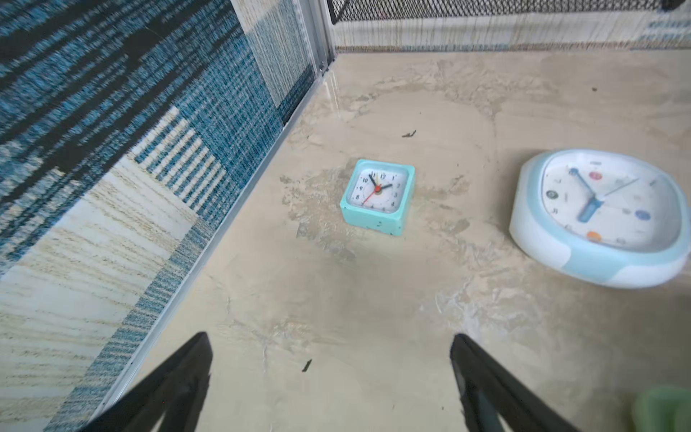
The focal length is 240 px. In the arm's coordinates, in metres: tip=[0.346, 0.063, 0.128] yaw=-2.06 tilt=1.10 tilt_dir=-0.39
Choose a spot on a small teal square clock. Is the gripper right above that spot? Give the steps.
Small teal square clock: at (377, 196)
Where the gripper would land: (363, 369)
Gap right in the picture: about 0.026 m
Gap up in the picture: about 0.126 m
Picture right, in the arm's axes = (cos(yaw), sin(yaw)) = (cos(-2.06), sin(-2.06)) = (-0.470, -0.883)
Picture up, in the arm's axes = (-sin(yaw), cos(yaw)) = (0.883, -0.470)
Move = gap right * picture right + gap up * picture up = 0.026 * (-0.470, -0.883) + 0.126 * (0.883, -0.470) = (0.099, -0.082) m
Target = tip + move = (0.346, 0.063) + (0.099, -0.082) = (0.445, -0.019) m
Length of the move = sqrt(0.099^2 + (-0.082)^2) = 0.129 m
Lined up (within 0.02 m)? 0.129 >= 0.02, so no
